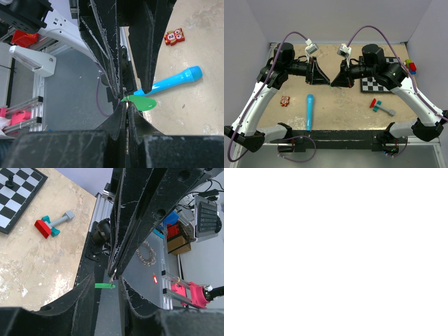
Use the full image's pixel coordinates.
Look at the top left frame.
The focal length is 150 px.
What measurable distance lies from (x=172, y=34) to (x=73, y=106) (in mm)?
506

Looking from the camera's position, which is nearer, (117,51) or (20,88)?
(117,51)

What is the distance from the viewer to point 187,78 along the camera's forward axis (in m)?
0.45

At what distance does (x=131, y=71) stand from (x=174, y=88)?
0.18 m

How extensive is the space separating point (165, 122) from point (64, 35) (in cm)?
39.9

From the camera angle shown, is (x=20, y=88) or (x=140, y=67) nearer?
(x=140, y=67)

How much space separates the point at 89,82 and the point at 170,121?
1.267 feet

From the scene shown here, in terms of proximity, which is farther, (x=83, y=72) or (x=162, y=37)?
(x=83, y=72)

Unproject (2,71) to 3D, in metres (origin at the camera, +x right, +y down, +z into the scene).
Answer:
(-1.712, -0.201, 2.587)

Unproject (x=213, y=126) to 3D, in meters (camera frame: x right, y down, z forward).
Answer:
(0.294, 0.123, 0.406)

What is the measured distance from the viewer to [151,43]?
122 millimetres

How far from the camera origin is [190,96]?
46.5 centimetres

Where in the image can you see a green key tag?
(142,103)

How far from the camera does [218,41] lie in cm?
47.1

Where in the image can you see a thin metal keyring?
(126, 96)

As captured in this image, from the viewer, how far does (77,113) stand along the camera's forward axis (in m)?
0.67

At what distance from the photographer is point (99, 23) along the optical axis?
109 mm

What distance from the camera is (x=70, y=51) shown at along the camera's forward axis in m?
0.83

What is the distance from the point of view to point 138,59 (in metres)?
0.15
